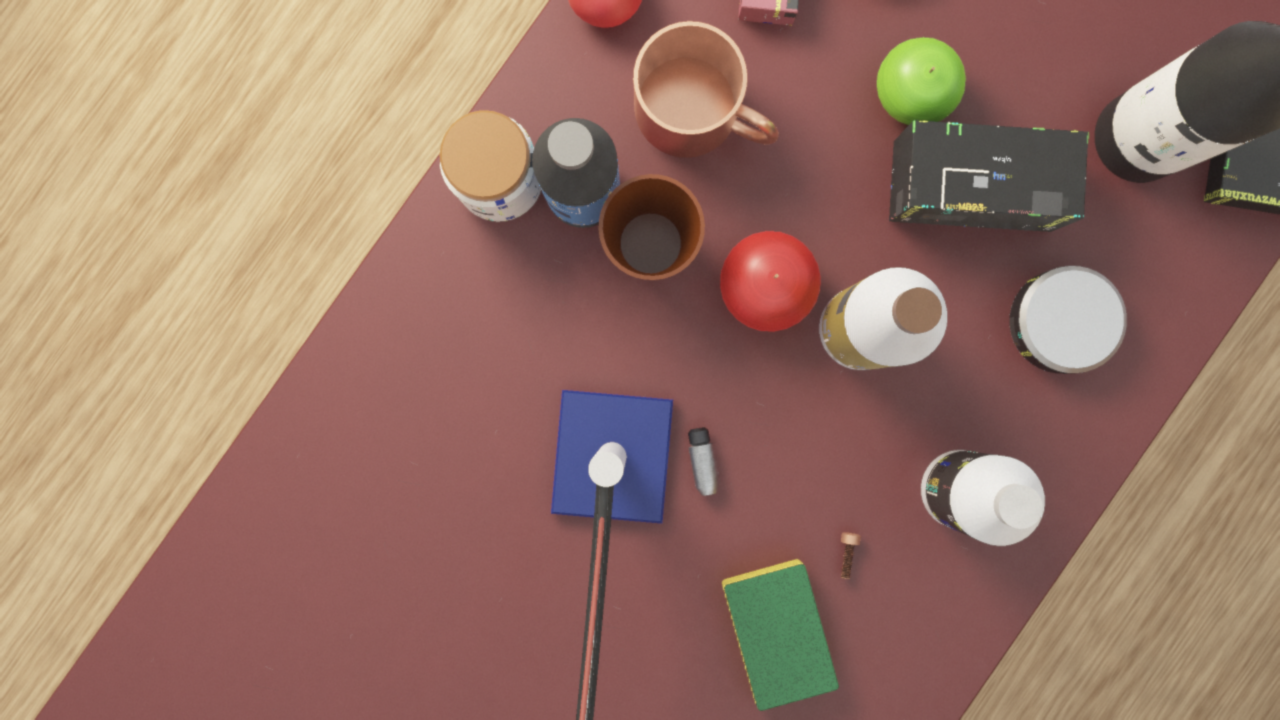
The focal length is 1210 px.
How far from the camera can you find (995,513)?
33.10 inches

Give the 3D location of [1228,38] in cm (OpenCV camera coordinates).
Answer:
(38.7, -21.2, 79.5)

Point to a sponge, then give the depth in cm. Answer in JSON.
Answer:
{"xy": [780, 634], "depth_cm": 94.9}

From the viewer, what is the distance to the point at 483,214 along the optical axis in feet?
3.134

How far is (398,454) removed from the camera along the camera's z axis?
98.5 cm

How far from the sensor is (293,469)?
0.985 metres

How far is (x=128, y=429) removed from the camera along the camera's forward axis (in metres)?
1.606

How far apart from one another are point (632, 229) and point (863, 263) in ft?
0.627

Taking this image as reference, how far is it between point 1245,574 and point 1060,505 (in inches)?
30.90

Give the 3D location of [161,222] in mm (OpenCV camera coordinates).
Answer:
(-639, -184, 1614)

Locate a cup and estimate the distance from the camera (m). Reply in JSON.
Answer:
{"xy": [651, 227], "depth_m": 0.987}

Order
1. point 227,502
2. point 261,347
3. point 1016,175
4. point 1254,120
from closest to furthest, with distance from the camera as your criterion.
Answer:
point 1254,120 → point 1016,175 → point 227,502 → point 261,347

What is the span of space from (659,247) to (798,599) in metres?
0.303

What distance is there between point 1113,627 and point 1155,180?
812 millimetres

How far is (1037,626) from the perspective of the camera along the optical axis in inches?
62.87

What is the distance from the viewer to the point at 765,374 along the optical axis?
987 millimetres

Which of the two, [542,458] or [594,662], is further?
[542,458]

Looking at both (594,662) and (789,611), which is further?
(789,611)

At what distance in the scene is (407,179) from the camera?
161.6 centimetres
